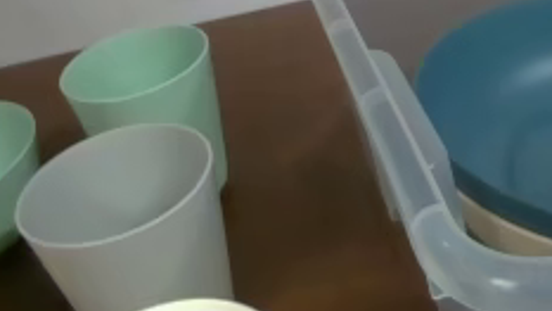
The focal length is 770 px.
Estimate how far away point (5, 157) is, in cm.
45.2
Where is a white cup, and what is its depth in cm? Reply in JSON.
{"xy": [119, 207], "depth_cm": 33.2}
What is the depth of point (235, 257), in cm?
37.7
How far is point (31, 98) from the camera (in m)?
0.561
